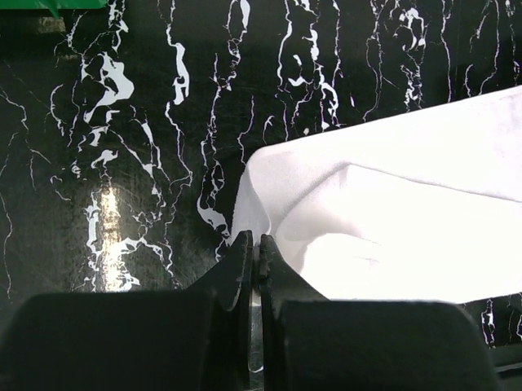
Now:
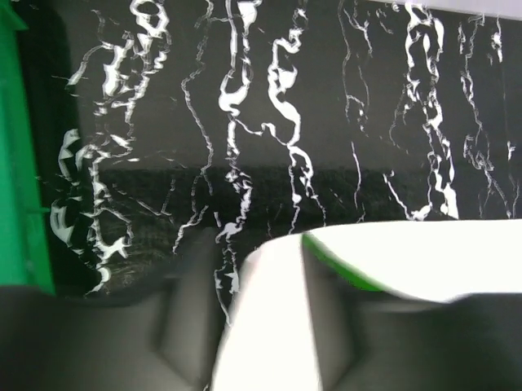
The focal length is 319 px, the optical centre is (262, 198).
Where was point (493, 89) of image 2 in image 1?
out of view
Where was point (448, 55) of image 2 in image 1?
out of view
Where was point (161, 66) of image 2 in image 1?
out of view
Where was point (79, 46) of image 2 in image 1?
out of view
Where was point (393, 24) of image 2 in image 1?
out of view
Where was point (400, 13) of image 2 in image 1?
out of view
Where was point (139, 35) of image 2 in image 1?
out of view
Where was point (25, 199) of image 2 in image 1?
out of view
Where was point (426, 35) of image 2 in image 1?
out of view
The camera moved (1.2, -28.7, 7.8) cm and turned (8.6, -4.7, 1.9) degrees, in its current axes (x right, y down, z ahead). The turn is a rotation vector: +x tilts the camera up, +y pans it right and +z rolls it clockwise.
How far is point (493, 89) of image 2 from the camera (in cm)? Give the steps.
In image 1: out of view, so can't triangulate
Estimated depth ≈ 29.6 cm
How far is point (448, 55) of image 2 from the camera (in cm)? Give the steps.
In image 1: out of view, so can't triangulate
Estimated depth ≈ 29.0 cm
